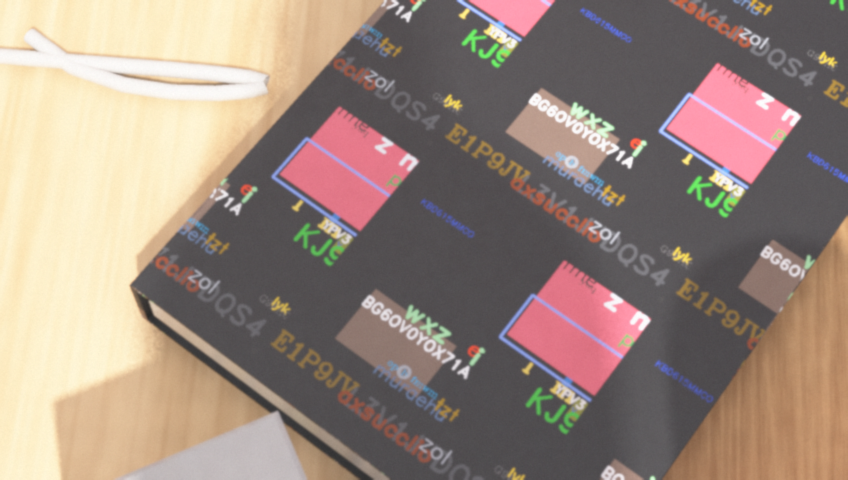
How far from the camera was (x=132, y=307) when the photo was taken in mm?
381

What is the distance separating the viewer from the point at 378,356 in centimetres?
35.4

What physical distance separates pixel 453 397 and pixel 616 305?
0.146 ft

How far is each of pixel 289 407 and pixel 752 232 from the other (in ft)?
0.39

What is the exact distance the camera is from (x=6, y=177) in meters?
0.39

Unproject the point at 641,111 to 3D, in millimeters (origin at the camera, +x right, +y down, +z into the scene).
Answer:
(54, -32, 382)

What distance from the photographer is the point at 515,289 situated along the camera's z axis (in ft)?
1.19

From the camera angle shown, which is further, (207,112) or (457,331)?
(207,112)

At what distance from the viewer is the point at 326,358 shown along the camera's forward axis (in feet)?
1.16

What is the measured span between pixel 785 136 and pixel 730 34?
3.1cm

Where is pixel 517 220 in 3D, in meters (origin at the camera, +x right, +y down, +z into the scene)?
(0.022, -0.005, 0.369)

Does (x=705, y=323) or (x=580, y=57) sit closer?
(x=705, y=323)

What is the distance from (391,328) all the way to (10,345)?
3.74 inches

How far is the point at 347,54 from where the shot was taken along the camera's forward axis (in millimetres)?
386

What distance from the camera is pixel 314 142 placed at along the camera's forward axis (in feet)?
1.23

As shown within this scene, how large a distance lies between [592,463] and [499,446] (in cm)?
2.1

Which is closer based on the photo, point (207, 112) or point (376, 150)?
point (376, 150)

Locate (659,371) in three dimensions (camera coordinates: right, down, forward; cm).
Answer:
(5.4, 3.0, 35.5)

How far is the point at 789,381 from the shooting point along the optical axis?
0.38 m

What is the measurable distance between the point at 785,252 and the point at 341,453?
0.12 m

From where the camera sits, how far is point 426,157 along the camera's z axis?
37.5 cm
